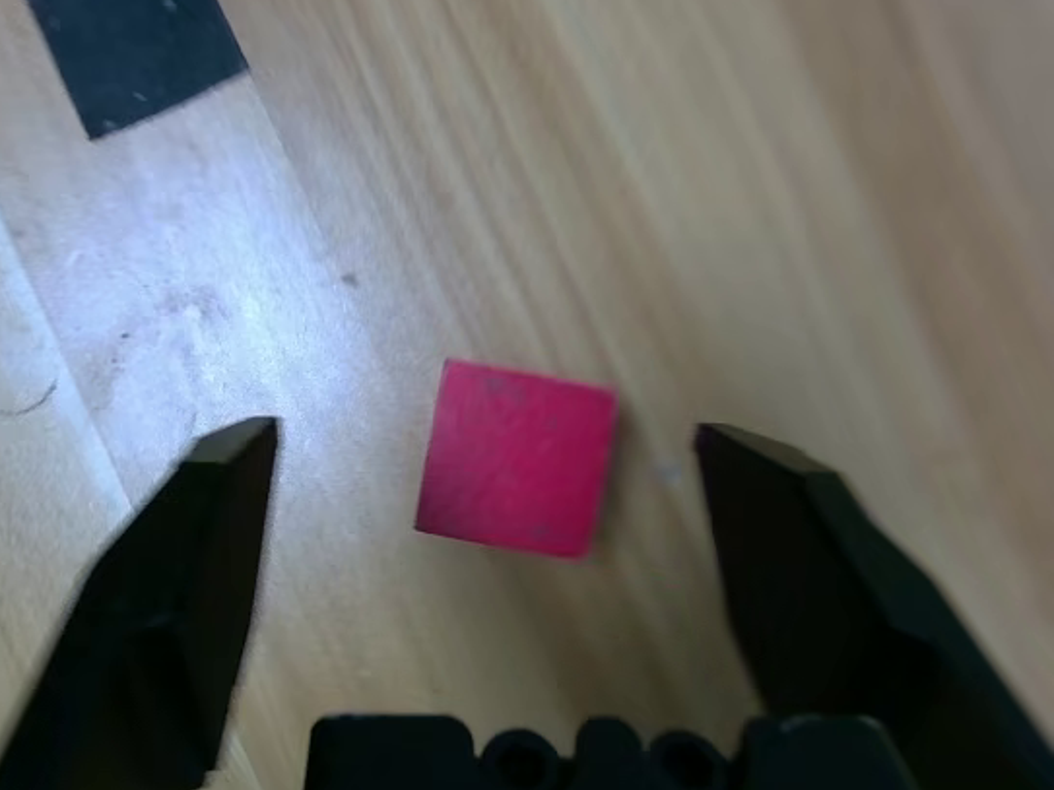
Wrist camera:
Hey, how wide's the red block, in cm? Number only.
Answer: 4.1
